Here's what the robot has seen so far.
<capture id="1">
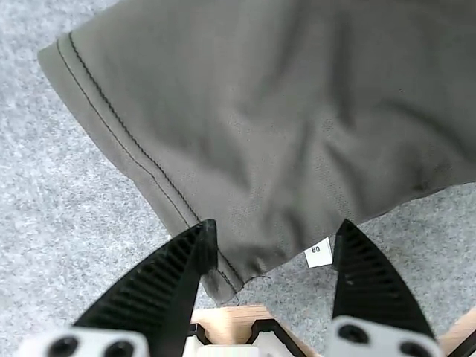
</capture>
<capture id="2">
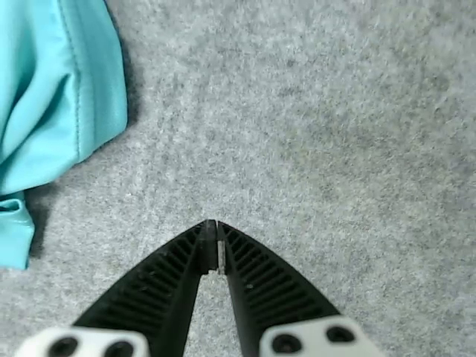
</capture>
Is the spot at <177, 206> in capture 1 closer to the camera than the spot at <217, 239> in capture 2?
No.

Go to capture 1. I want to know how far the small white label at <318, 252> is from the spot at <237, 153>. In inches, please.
Roughly 3.2 inches.

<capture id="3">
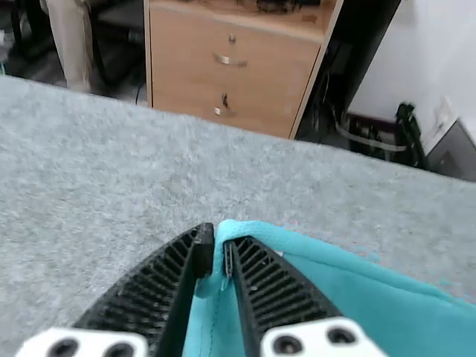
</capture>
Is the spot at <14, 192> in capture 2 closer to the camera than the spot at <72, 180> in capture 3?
Yes.

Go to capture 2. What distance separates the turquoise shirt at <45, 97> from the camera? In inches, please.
Roughly 5.6 inches.

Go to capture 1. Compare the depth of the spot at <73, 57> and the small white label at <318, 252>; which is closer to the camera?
The spot at <73, 57>.

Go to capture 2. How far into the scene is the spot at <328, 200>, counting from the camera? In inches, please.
Roughly 7.4 inches.

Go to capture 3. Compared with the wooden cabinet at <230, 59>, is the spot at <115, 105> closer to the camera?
Yes.

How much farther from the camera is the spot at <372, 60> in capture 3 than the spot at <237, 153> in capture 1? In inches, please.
37.7 inches.

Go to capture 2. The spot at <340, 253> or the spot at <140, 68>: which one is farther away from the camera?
The spot at <340, 253>.

